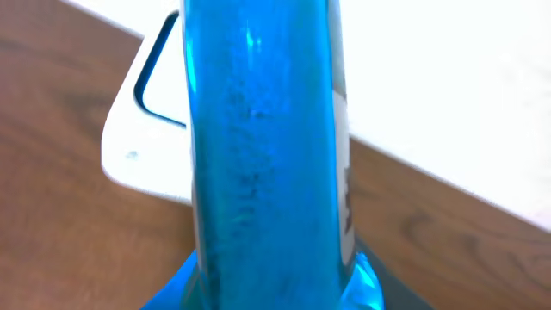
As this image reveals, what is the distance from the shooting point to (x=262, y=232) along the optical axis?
0.061 meters

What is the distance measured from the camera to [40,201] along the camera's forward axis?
0.179 metres

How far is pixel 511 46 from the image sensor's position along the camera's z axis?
21.4cm

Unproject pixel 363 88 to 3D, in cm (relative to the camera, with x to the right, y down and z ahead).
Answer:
(8.8, -6.3, 27.0)

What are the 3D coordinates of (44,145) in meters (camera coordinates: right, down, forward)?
(-0.161, -0.005, 0.195)

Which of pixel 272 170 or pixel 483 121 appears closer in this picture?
pixel 272 170

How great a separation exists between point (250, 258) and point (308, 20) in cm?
5.6

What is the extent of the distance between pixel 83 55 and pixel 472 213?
467 mm

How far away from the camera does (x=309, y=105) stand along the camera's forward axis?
0.064m

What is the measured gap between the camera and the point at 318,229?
6.4 cm

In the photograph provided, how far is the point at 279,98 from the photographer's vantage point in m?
0.063

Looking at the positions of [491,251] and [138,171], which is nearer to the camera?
[138,171]

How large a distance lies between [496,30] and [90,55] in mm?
332

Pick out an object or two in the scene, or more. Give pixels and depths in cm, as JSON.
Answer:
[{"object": "scanner", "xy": [138, 147], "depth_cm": 16.5}]

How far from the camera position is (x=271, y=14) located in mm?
63

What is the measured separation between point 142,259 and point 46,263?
0.053 metres

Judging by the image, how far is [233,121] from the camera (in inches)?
2.45

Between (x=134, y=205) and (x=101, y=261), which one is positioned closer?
(x=101, y=261)
